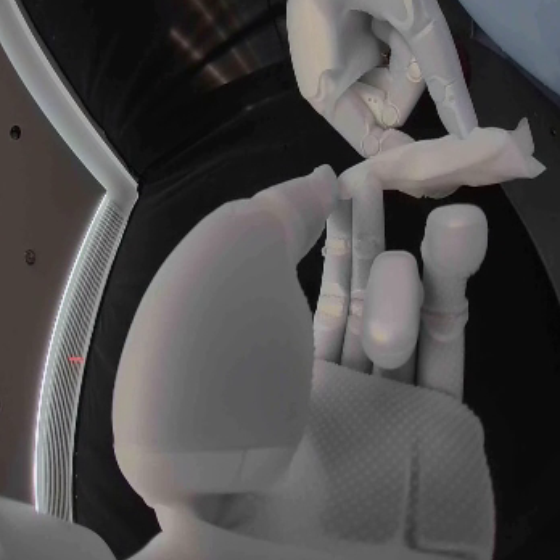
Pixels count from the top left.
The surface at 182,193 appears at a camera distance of 102cm.
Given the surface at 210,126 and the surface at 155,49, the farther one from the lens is the surface at 210,126.
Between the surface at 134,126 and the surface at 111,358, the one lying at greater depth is the surface at 134,126.
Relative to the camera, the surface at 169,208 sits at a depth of 103cm.
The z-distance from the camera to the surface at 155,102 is 92cm.
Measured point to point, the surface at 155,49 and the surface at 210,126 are 46cm apart.
